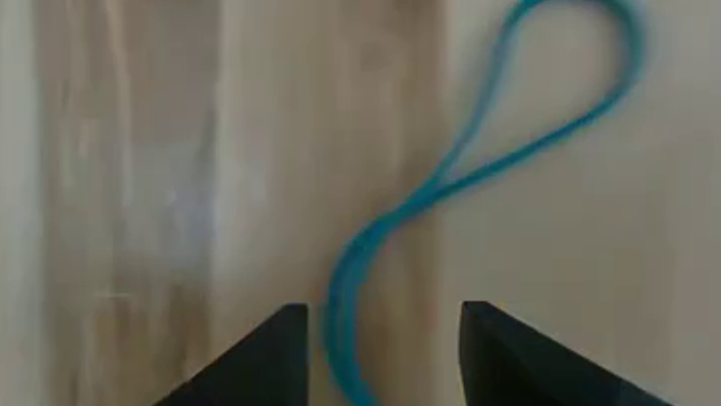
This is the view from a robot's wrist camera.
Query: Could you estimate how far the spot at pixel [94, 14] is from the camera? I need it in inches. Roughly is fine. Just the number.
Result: 5
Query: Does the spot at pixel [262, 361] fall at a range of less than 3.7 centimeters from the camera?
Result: No
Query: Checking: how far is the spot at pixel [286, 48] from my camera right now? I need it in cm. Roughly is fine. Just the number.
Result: 12
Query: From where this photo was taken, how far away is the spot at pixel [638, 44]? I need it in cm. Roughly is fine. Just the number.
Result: 13
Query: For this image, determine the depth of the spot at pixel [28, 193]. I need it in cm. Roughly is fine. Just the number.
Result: 12
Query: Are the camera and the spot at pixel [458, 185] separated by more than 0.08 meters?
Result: Yes
